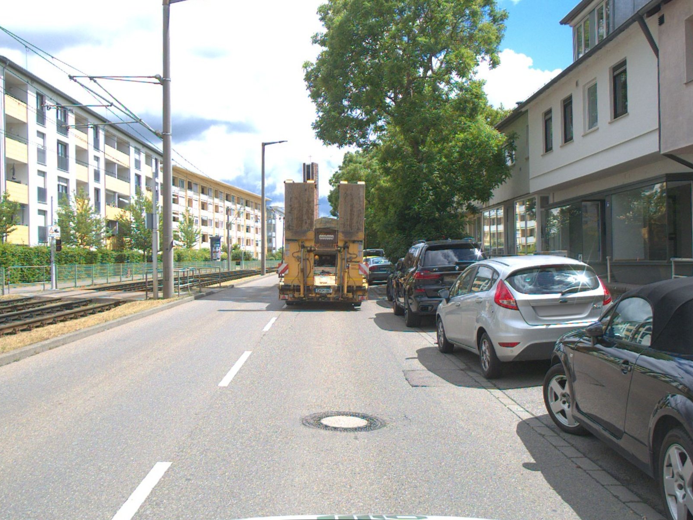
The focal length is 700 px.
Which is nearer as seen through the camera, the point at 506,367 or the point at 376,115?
the point at 506,367

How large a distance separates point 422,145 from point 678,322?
77.0ft

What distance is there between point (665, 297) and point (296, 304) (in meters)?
17.1

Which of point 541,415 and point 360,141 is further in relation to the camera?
point 360,141

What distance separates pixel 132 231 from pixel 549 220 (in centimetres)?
4982

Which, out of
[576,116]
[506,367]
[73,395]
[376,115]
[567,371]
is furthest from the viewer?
[376,115]

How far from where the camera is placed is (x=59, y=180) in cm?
5406

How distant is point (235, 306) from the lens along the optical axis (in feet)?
68.3

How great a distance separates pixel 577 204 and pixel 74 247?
36757 millimetres

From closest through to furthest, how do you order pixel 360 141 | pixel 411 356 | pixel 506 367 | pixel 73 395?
1. pixel 73 395
2. pixel 506 367
3. pixel 411 356
4. pixel 360 141

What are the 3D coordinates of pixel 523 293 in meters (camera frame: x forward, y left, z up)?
(8.45, -2.13, -0.38)

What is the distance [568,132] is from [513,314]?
15722mm

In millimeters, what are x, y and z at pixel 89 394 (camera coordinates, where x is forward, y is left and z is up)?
(7617, 2808, -1408)

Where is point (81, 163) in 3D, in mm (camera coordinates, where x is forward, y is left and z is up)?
(60641, 23105, 8017)

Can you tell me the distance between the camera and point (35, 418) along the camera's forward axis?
6531 millimetres

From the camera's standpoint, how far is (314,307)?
20.8 meters

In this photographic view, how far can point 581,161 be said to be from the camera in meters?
21.2

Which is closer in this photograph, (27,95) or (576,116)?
(576,116)

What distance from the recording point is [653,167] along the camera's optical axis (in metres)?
18.5

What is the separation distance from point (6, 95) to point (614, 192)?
4035cm

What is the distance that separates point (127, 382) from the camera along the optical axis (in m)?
8.52

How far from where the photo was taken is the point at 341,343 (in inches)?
485

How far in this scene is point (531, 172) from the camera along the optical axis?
25.9 m
